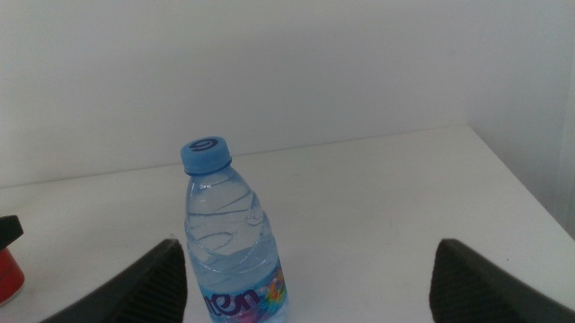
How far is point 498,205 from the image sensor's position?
449 mm

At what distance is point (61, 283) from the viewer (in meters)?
0.434

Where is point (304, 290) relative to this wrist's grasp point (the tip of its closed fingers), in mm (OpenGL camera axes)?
(8, -86, -250)

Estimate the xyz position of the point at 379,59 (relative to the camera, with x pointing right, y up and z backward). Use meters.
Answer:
(0.137, 0.151, -0.606)

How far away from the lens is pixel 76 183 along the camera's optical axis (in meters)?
0.680

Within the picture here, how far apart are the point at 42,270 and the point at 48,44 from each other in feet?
1.126

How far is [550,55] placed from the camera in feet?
1.947

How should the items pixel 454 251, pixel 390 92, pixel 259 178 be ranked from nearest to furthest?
1. pixel 454 251
2. pixel 259 178
3. pixel 390 92

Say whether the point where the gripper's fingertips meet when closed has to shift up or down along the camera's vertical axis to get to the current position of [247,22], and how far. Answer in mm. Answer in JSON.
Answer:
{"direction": "up", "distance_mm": 231}

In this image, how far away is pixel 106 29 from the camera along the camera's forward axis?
1.961 feet

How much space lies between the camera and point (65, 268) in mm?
459

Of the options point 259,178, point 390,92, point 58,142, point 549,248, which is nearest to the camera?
point 549,248

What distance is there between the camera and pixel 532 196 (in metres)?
0.455

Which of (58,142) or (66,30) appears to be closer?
(66,30)

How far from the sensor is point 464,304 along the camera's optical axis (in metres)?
0.099

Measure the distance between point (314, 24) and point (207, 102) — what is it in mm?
204

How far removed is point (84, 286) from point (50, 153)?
1.191 ft

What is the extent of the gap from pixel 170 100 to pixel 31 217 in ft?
0.850

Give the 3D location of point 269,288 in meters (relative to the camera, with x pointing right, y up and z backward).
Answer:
(-0.013, -0.094, -0.301)

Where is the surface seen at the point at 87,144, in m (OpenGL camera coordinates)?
(-0.336, 0.027, -0.686)

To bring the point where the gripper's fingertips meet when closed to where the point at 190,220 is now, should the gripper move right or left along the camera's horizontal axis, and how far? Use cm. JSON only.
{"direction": "left", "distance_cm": 7.4}

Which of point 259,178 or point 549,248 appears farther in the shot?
point 259,178

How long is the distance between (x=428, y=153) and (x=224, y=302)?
1.284 feet

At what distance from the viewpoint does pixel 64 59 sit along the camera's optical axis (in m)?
0.621

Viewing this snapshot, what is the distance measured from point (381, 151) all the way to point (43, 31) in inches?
20.89

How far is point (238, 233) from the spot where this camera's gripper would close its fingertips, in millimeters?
169

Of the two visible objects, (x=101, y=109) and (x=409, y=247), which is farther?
(x=101, y=109)
